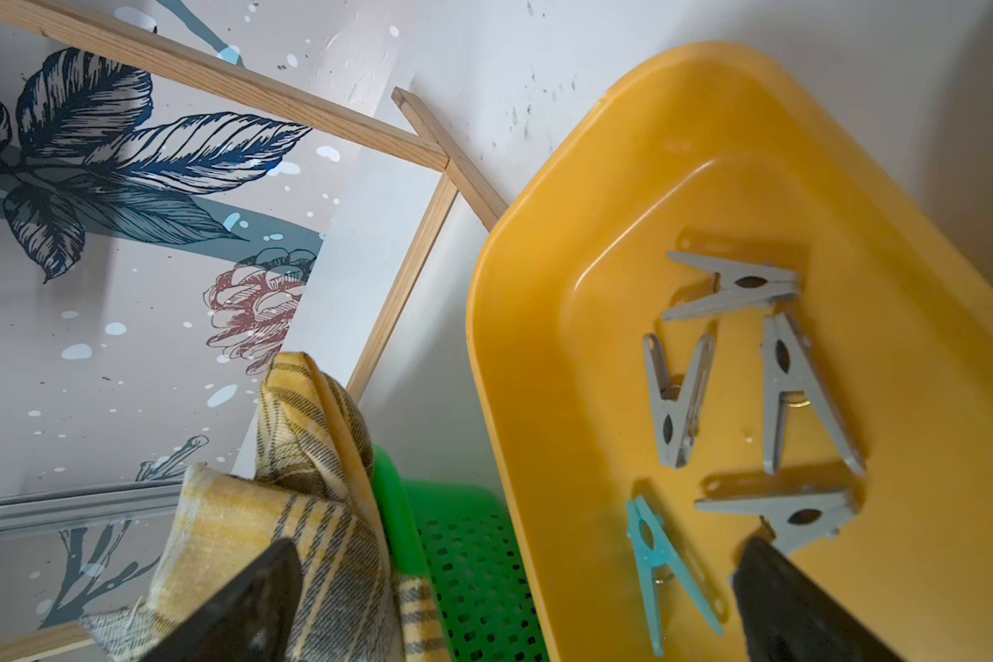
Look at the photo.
How much farther forward along the approach axis is the smooth orange tray located at column 564, row 396 than the fingertips?
[a] 0.128 meters
[b] 0.071 meters
Answer: a
Does the end effector need a leftward or rightward shift to align with the smooth orange tray located at column 564, row 396?
[a] right
[b] left
Answer: a
